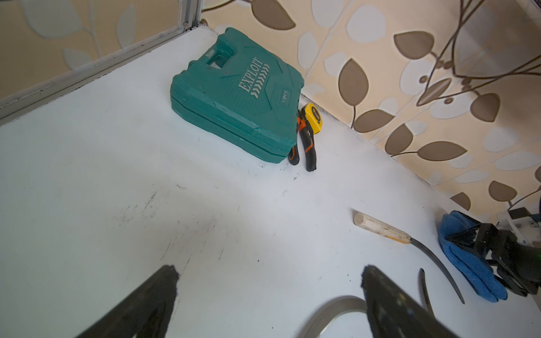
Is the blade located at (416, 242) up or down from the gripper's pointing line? Down
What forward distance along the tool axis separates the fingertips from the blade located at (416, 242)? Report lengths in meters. 0.226 m
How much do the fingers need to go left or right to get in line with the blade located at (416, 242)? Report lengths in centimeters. Right by 30.7 cm
